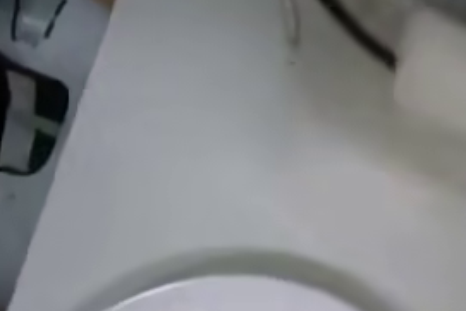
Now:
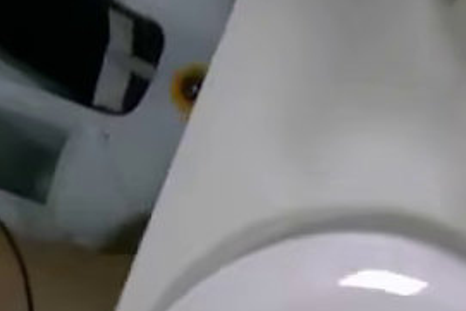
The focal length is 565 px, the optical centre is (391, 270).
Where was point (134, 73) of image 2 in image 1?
[39, 131]
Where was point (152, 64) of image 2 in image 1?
[56, 121]
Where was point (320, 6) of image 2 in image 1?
[180, 62]
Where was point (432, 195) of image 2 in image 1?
[299, 231]
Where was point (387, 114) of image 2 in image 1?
[251, 159]
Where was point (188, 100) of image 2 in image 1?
hidden
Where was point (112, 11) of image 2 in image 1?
[11, 71]
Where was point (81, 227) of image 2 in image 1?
out of view
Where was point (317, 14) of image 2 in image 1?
[177, 71]
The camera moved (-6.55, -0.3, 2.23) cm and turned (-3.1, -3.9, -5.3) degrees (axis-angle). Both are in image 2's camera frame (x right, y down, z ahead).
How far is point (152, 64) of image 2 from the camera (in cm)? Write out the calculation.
Same point in image 1: (56, 121)
Lens distortion: small
Corrected for the turn = (56, 121) rotated by (3.1, 3.9, 5.3) degrees = (117, 66)
Parallax in x = 117 - 152 = -35 px
Pixels from centre = 117 - 391 = -274 px
Depth = (focal length * move right - pixels from centre * move ahead) / parallax = (565 * (-6.55) - (-274) * 2.23) / (-35) = (-3700.75 - (-611.02)) / (-35) = -3089.73 / (-35) = 88.3 cm
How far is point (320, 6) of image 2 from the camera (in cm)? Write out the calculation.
Same point in image 1: (180, 62)
Lens distortion: small
Corrected for the turn = (180, 62) rotated by (3.1, 3.9, 5.3) degrees = (240, 15)
Parallax in x = 240 - 320 = -80 px
Pixels from centre = 240 - 391 = -151 px
Depth = (focal length * move right - pixels from centre * move ahead) / parallax = (565 * (-6.55) - (-151) * 2.23) / (-80) = (-3700.75 - (-336.73)) / (-80) = -3364.02 / (-80) = 42.1 cm
